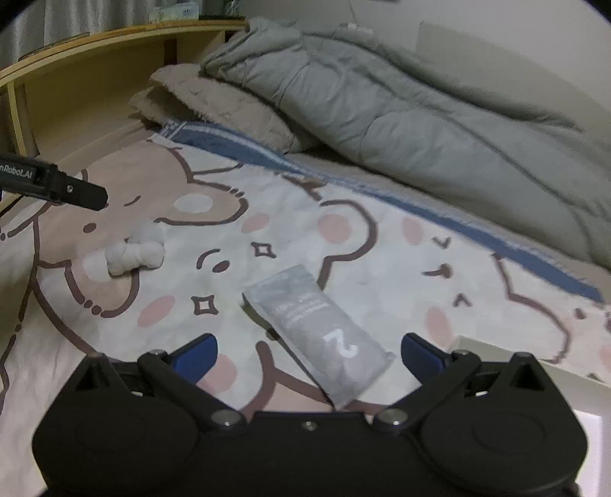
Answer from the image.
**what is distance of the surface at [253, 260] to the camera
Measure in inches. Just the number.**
12.7

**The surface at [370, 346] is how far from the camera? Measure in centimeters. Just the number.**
23.6

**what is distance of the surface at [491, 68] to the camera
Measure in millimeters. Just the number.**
645

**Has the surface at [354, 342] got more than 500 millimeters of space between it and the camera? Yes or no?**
No.

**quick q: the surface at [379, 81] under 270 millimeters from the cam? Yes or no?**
No.

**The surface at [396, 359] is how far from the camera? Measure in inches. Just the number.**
9.5

